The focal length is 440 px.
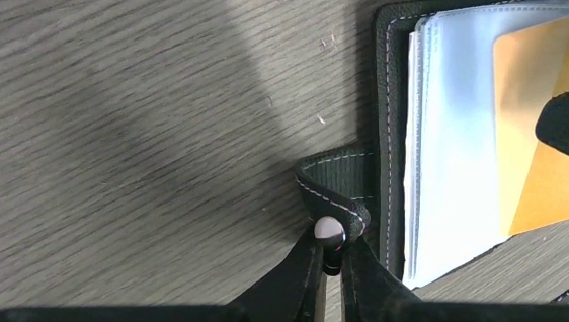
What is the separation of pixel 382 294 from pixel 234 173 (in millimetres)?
61

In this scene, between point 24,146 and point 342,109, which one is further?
point 342,109

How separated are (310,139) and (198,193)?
0.036 metres

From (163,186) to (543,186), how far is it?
137 millimetres

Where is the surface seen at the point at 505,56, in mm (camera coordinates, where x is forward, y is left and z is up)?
(131, -69, 33)

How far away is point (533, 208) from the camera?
0.530 ft

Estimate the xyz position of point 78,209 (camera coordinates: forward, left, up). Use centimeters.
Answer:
(12.0, 5.3, -1.3)

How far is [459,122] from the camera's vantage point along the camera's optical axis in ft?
0.444

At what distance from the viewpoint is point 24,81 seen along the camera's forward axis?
0.340ft

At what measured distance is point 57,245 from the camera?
0.401ft

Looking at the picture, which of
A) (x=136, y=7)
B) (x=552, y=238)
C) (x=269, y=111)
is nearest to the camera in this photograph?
(x=136, y=7)

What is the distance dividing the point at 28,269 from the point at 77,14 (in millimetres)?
68

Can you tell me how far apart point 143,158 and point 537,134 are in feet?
0.373

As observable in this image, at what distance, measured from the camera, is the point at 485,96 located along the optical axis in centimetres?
13.5

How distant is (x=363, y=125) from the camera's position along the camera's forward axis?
0.137 meters

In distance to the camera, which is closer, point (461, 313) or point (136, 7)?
point (461, 313)

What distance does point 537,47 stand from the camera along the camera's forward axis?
0.132 meters

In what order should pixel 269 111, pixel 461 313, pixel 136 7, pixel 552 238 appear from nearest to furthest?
1. pixel 461 313
2. pixel 136 7
3. pixel 269 111
4. pixel 552 238

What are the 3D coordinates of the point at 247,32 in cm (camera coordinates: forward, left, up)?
(11.4, 0.9, 3.2)

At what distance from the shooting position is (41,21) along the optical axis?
0.100m

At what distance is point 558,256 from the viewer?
212 millimetres

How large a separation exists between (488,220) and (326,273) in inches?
2.93

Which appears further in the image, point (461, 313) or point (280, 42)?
point (280, 42)
